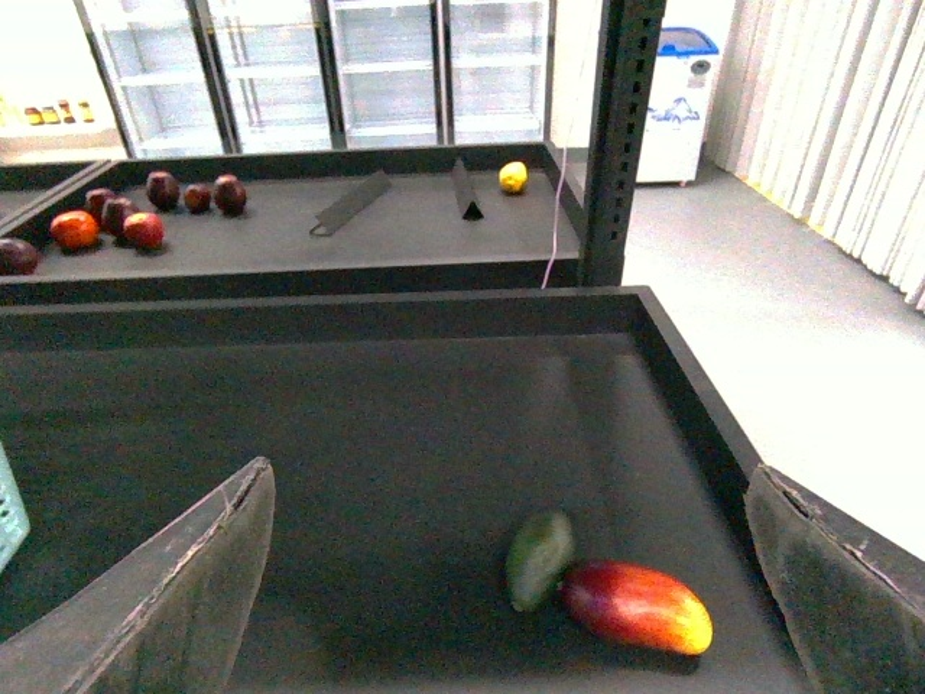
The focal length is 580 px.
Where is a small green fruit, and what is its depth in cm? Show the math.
Pixel: (539, 557)
Endpoints: (510, 601), (563, 514)
Apparent span = √((563 - 510)² + (601 - 514)²) = 102 px
Physical span ≈ 9.5 cm
Distance = focal length · physical span / apparent span = 580 · 9.5 / 102 = 54.0 cm
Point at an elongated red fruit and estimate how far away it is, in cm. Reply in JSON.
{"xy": [636, 607], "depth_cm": 45.9}
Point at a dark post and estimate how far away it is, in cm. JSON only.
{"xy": [622, 129], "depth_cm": 76.2}
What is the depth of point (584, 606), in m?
0.479
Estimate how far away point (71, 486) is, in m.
0.647
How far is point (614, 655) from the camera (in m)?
0.474
